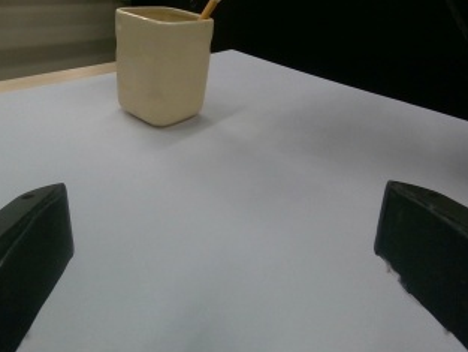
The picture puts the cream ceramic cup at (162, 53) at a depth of 0.311 m.
